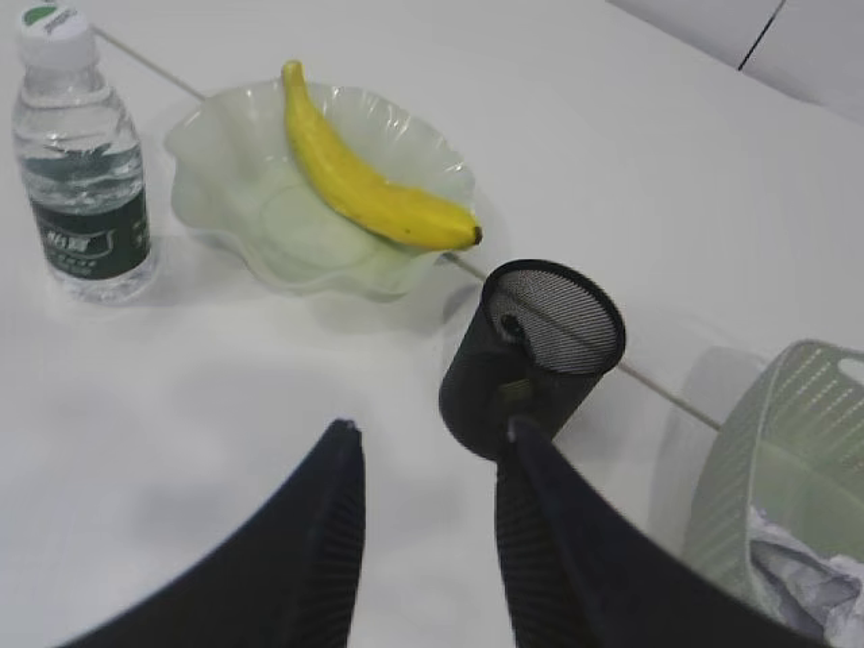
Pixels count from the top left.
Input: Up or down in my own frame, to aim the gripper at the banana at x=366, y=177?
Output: Down
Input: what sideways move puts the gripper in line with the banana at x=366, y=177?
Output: Left 39 mm
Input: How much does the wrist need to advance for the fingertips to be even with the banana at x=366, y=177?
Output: About 394 mm
